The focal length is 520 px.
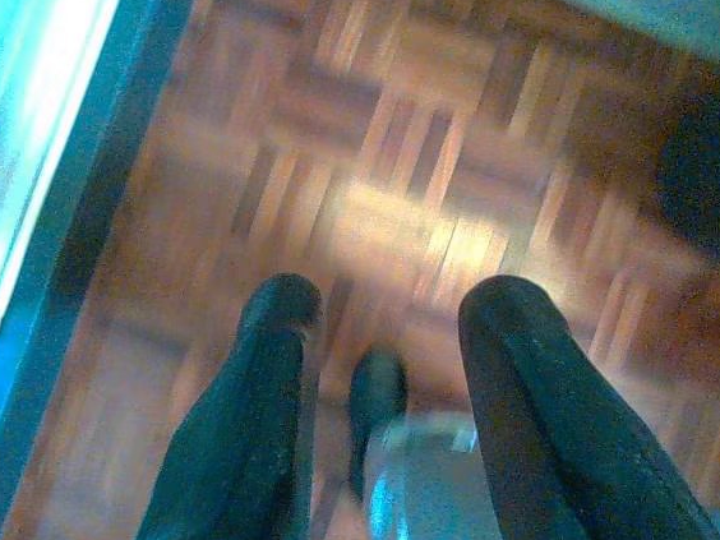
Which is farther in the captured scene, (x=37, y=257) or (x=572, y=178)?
(x=572, y=178)

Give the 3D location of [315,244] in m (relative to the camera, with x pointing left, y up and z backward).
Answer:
(0.056, 0.032, -0.654)

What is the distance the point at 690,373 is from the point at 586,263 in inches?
7.71

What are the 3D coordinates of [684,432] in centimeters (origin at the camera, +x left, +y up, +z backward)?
(-41.7, -20.8, -66.3)

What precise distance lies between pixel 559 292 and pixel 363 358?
0.867 feet

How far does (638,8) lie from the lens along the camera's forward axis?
658 millimetres

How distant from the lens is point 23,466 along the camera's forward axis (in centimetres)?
62.0

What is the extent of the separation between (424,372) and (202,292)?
0.966 feet

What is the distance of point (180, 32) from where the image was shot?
2.152ft

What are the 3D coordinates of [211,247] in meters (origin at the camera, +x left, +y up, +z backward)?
(0.186, 0.029, -0.646)

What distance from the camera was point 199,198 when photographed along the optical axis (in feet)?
2.130

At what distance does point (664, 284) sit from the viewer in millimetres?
673

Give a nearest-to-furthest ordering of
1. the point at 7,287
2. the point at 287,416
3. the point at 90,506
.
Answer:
the point at 287,416 < the point at 7,287 < the point at 90,506

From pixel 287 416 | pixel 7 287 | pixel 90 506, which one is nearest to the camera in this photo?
pixel 287 416

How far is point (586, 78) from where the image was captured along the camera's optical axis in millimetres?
681

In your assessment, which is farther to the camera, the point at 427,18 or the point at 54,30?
the point at 427,18

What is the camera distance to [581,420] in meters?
0.063

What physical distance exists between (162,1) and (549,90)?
490 millimetres

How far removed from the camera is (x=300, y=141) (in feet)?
2.164

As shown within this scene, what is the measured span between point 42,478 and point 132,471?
4.19 inches

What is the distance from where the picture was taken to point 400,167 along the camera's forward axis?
0.663 metres

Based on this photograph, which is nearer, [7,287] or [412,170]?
[7,287]
